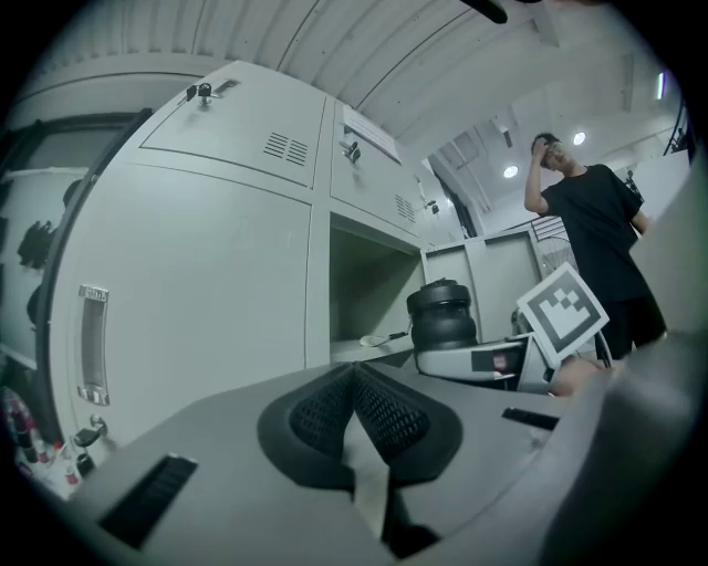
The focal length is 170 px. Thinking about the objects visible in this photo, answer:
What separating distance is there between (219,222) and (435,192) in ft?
2.39

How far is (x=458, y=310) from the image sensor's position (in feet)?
0.56

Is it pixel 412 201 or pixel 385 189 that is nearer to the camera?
pixel 385 189

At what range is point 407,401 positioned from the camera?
64mm

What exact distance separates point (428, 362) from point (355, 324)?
44.4cm

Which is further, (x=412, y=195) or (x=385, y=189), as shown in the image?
(x=412, y=195)

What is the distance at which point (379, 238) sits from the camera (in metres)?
0.32

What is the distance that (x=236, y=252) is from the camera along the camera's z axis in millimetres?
152

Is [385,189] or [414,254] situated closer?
[385,189]

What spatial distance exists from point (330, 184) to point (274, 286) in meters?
0.20

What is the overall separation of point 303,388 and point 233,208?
196mm

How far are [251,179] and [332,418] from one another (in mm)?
260

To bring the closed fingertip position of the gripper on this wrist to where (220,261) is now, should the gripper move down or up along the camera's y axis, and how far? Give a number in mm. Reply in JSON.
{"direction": "up", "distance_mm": 74}

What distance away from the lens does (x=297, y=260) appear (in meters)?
0.19

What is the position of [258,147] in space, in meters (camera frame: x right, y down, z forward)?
(-0.142, -0.200, 0.188)

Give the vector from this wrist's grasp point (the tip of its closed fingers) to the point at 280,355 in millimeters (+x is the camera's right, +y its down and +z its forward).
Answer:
(-85, 23, 47)

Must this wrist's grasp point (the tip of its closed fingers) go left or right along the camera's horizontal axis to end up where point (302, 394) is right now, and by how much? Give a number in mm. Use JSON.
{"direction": "left", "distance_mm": 32}

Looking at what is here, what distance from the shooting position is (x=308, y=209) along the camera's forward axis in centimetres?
21.8

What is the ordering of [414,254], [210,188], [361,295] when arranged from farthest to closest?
[361,295] > [414,254] > [210,188]

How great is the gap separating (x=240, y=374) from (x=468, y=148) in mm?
5869

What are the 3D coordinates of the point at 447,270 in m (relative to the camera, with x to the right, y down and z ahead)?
(0.215, -0.027, 0.356)

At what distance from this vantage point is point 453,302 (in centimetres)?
17.1

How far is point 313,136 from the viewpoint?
260 mm

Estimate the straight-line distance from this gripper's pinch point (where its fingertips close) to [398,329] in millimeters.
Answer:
353

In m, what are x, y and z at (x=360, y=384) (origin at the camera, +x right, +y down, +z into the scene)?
(0.004, 0.065, 0.097)

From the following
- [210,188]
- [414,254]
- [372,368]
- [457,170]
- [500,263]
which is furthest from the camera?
[457,170]

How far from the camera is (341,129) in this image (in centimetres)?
32.3
